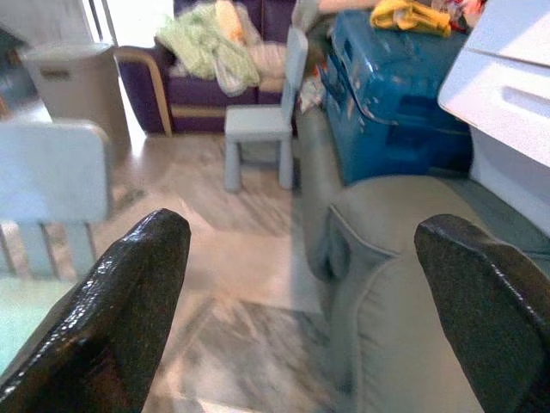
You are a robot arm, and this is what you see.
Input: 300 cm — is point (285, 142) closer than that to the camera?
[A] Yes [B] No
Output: [A] Yes
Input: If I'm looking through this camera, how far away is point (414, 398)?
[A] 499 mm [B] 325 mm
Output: [B] 325 mm
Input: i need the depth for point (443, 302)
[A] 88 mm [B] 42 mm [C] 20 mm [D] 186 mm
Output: [A] 88 mm
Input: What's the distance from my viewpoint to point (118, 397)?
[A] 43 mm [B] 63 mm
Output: [B] 63 mm
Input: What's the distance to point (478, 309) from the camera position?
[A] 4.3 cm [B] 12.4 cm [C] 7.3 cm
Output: [C] 7.3 cm
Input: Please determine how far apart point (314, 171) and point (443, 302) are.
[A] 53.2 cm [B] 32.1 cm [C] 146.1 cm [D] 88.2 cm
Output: [D] 88.2 cm
